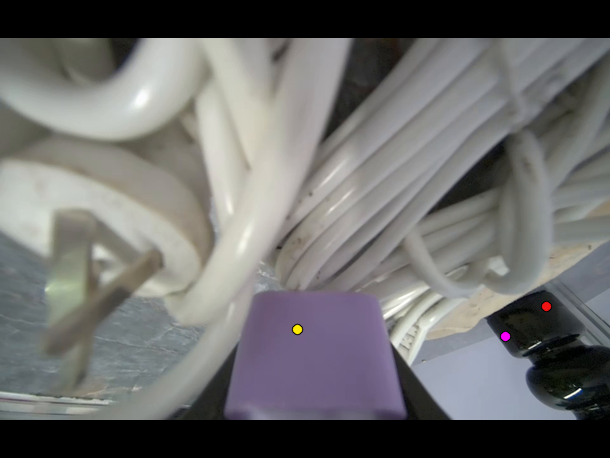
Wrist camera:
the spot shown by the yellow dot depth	2.6 inches
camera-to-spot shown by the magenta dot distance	11.9 inches
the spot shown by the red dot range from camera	10.9 inches
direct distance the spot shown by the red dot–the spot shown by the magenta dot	2.5 inches
